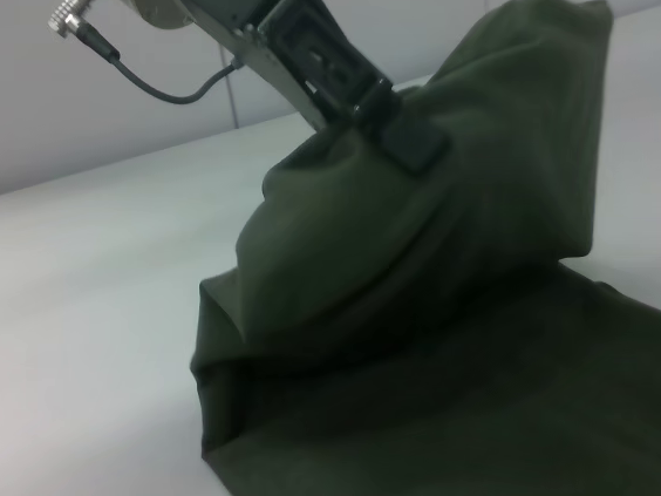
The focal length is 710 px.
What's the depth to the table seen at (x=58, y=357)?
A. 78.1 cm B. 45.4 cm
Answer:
B
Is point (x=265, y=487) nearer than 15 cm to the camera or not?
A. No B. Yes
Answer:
A
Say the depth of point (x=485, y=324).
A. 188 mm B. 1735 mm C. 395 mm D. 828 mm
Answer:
C
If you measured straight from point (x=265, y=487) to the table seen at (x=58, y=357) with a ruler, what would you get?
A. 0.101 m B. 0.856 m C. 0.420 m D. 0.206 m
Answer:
D
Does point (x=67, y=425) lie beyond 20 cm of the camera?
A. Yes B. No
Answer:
A
